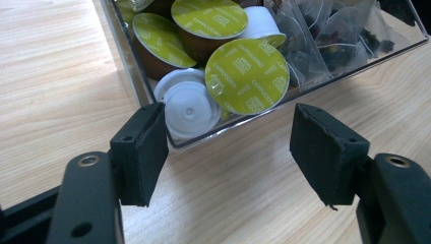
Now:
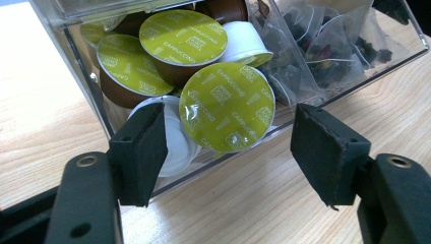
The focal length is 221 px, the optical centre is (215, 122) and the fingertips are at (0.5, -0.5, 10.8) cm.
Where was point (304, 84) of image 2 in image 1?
[313, 67]
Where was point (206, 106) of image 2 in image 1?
[229, 74]
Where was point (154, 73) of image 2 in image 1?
[180, 49]
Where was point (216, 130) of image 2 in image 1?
[237, 95]
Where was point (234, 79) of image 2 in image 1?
[253, 53]
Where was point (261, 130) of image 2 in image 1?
[277, 96]
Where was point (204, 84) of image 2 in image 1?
[227, 56]
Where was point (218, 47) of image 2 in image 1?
[239, 25]
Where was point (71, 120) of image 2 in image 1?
[95, 97]
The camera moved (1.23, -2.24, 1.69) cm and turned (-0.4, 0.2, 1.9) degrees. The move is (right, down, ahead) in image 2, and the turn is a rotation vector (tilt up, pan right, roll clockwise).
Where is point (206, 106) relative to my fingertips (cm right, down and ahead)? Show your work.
Match in image 1: (229, 74)
Lens distortion: small
Without the rotation = (229, 74) rotated by (0.4, -0.2, -1.9) degrees = (227, 72)
Disparity in y = 72 - 106 = -34 px
Pixels from centre = 72 - 122 = -50 px
Depth = (focal length * move down - pixels from centre * move ahead) / disparity = (221 * (-2.24) - (-50) * 1.69) / (-34) = (-495.04 - (-84.5)) / (-34) = -410.54 / (-34) = 12.1 cm
Right of the camera = (x - centre x) * depth / focal length = (206 - 215) * 12.1 / 221 = -0.5 cm
Down from the camera = (y - centre y) * depth / focal length = (106 - 122) * 12.1 / 221 = -0.9 cm
Offset = (right, down, depth) - fingertips = (-0.5, -0.9, 12.1) - (0.5, -0.5, 10.8) = (-1.0, -0.4, 1.3) cm
Between the fingers? maybe
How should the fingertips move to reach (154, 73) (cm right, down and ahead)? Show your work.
Match in image 1: (180, 49)
Lens distortion: small
Without the rotation = (180, 49) rotated by (0.4, -0.2, -1.9) degrees = (177, 48)
Disparity in y = 48 - 73 = -25 px
Pixels from centre = 48 - 122 = -74 px
Depth = (focal length * move down - pixels from centre * move ahead) / disparity = (221 * (-2.24) - (-74) * 1.69) / (-25) = (-495.04 - (-125.06)) / (-25) = -369.98 / (-25) = 14.8 cm
Right of the camera = (x - centre x) * depth / focal length = (154 - 215) * 14.8 / 221 = -4.1 cm
Down from the camera = (y - centre y) * depth / focal length = (73 - 122) * 14.8 / 221 = -3.3 cm
Offset = (right, down, depth) - fingertips = (-4.1, -3.3, 14.8) - (0.5, -0.5, 10.8) = (-4.6, -2.8, 4.0) cm
Between the fingers? no
